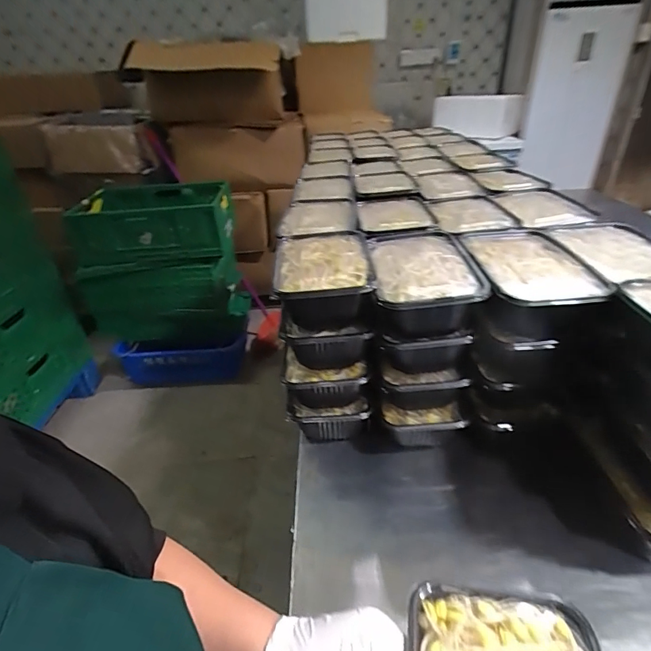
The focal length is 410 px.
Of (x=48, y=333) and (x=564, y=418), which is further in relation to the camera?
(x=48, y=333)

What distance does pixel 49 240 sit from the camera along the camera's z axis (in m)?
1.807

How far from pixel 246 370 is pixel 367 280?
1.718 metres

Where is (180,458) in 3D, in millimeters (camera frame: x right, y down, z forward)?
(-580, 530, 1637)

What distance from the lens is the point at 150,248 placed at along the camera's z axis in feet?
5.809

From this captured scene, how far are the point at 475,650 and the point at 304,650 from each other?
11.5cm

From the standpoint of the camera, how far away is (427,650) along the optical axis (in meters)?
0.280

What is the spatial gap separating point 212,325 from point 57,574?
1.782 meters

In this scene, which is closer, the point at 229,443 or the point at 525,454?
the point at 525,454

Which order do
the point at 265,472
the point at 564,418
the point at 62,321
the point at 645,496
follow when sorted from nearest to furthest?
1. the point at 645,496
2. the point at 564,418
3. the point at 265,472
4. the point at 62,321

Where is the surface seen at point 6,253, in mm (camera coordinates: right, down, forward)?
(-1424, -322, 1825)

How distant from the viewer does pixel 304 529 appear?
49.5cm

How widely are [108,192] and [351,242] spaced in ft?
6.283

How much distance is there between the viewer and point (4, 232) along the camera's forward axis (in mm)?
1787

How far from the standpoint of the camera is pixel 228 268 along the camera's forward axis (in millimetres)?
2099

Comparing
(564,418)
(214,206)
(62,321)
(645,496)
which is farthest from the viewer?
(62,321)

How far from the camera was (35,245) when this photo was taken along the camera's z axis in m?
1.833

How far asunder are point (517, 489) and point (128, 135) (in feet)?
7.297

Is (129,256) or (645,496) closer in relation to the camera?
(645,496)

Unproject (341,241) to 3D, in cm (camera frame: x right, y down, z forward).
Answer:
(2.4, -12.1, 59.0)

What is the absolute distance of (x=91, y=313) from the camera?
199.7 cm

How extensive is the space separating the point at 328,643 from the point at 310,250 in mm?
428

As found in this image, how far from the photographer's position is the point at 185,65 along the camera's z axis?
1.887 metres
